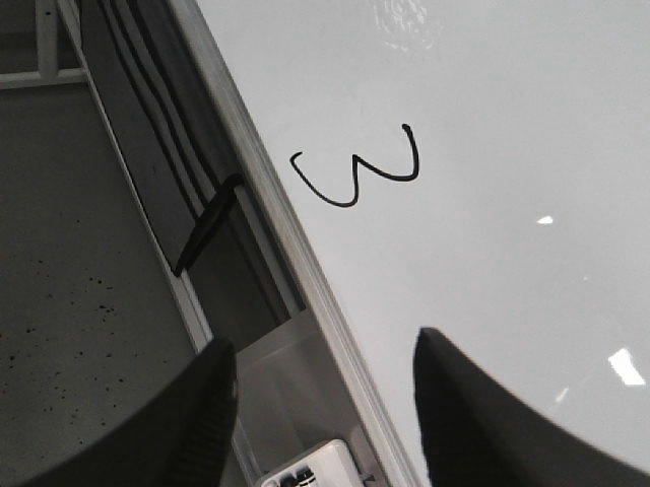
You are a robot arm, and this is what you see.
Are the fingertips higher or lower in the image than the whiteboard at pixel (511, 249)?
lower
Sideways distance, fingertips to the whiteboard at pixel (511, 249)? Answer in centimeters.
right 10.4 centimetres
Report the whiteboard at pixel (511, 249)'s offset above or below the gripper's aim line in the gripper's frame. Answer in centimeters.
down 3.6 centimetres
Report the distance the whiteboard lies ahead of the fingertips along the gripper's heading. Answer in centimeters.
16.0 centimetres
